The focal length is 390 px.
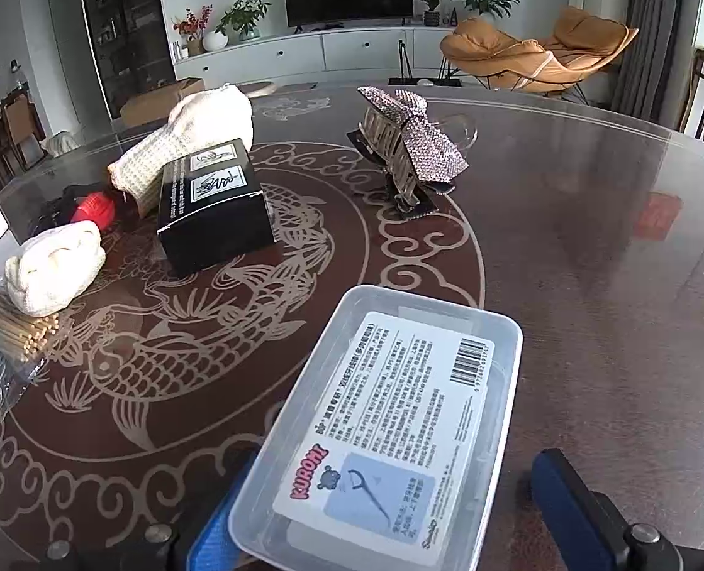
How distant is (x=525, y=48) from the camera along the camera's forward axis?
120.0cm

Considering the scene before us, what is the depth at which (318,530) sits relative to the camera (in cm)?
7.7

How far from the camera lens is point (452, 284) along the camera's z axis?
0.17 m

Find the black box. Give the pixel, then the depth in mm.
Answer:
[216,208], 176 mm

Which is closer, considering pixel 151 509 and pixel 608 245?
pixel 151 509

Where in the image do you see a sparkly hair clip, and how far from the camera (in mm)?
[409,145], 184 mm

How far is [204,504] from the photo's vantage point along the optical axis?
0.265 ft

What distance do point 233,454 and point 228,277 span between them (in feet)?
0.31

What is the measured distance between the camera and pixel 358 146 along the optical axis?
0.24 m

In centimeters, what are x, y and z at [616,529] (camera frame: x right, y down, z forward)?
(5.6, 5.0, 5.5)

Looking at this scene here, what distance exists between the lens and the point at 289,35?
7.288 feet

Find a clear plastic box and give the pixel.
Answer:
(391, 446)

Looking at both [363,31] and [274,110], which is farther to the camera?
[363,31]

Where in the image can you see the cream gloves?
(55, 269)

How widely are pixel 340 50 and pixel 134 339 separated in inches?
103.16

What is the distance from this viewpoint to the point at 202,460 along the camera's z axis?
11.8cm

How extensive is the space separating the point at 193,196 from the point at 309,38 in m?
2.61

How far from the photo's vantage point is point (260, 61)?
2367 millimetres

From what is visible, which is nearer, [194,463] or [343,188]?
[194,463]

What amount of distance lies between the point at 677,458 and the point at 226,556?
15.3cm

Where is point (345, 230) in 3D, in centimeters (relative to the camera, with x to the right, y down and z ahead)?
(-0.4, -2.9, 20.3)
